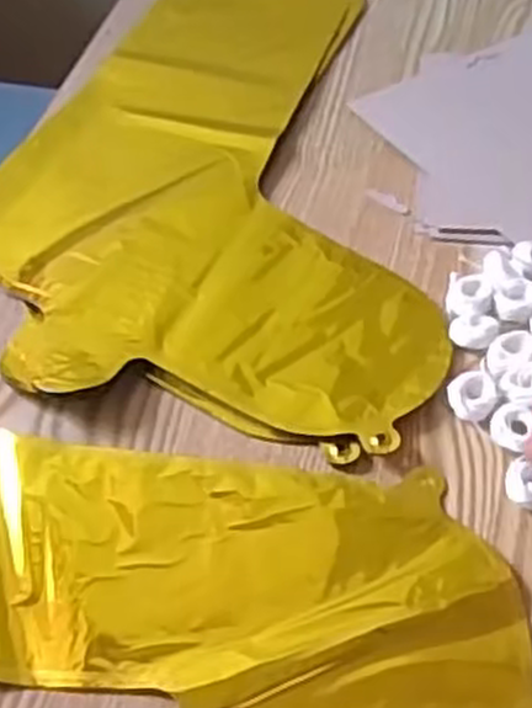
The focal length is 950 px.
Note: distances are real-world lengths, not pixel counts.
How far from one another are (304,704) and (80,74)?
0.424 meters

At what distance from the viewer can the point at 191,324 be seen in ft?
1.439

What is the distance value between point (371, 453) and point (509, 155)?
9.05 inches

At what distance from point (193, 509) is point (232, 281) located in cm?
12.8

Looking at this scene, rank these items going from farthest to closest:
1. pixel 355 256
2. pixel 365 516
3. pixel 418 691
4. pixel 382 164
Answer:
pixel 382 164 > pixel 355 256 > pixel 365 516 > pixel 418 691

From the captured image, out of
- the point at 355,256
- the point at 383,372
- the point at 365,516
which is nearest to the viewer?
the point at 365,516

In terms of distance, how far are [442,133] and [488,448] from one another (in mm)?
224

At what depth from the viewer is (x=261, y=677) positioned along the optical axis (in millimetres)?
330

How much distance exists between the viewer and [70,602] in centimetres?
34.8

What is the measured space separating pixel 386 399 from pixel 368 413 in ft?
0.037

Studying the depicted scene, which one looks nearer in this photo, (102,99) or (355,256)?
(355,256)

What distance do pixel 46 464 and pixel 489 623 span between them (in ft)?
0.605

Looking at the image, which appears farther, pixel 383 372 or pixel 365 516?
pixel 383 372

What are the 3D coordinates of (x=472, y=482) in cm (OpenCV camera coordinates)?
(8.4, 5.2, 38.5)

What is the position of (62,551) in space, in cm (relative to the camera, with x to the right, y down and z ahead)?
(-7.7, 7.5, 36.4)

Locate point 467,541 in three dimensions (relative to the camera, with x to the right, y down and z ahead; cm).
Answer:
(7.7, 7.1, 36.1)

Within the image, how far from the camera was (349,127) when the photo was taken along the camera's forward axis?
1.819 ft

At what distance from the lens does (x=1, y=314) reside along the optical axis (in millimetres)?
454

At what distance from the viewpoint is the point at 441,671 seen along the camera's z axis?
0.329 m

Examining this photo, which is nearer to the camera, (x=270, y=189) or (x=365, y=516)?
(x=365, y=516)

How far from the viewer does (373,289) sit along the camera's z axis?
459 mm

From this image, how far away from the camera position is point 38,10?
953 mm

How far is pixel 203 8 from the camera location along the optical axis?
644mm
